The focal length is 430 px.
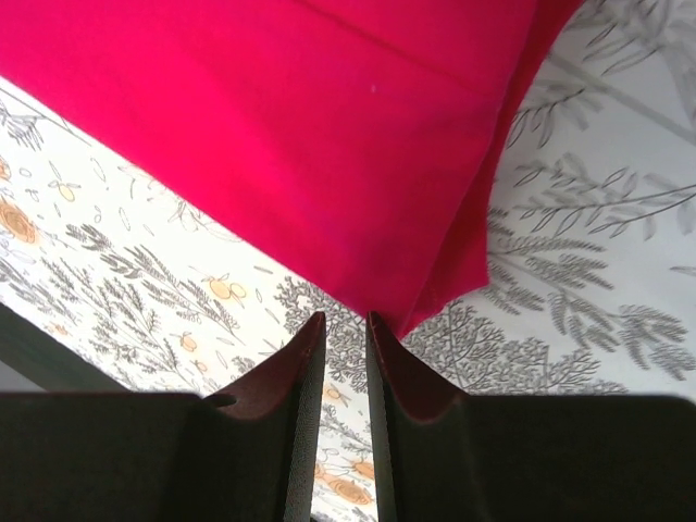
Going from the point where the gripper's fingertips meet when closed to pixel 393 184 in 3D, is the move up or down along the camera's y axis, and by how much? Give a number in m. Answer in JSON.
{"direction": "up", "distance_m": 0.044}

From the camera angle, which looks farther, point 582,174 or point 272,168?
point 272,168

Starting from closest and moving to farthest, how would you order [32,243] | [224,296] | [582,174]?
[582,174] → [224,296] → [32,243]

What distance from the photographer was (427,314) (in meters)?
0.154

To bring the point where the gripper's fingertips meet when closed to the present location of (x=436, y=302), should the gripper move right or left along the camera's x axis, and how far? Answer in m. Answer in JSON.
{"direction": "right", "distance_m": 0.032}

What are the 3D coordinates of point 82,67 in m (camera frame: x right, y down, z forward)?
(-0.095, -0.071, 0.151)

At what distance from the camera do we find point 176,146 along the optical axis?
6.20 inches

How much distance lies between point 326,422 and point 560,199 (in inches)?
6.86

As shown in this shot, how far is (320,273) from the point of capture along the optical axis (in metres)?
0.166

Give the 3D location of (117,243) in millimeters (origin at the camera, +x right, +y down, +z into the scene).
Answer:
(-116, -12, 214)

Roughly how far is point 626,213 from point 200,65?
0.133 m

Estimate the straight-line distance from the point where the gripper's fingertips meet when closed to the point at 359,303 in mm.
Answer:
17

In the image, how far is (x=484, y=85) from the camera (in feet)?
0.345

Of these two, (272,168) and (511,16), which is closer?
(511,16)

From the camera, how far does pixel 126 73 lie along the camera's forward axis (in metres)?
0.146

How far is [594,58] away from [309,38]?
71 millimetres

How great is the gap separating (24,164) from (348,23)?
0.186 metres

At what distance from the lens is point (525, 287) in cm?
13.9

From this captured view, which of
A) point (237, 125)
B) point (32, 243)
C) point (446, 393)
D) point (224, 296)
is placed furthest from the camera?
point (32, 243)

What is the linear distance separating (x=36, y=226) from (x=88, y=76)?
125 millimetres

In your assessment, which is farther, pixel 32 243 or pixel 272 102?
pixel 32 243

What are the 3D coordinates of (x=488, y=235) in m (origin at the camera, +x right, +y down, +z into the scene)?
(0.044, -0.010, 0.133)

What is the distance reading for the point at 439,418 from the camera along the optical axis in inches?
1.58

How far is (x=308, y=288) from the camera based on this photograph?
0.588 feet

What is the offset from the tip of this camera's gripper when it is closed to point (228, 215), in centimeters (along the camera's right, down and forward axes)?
(-4.6, -3.9, 2.0)

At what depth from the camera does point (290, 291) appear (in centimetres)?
18.5

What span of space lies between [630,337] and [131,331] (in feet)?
0.856
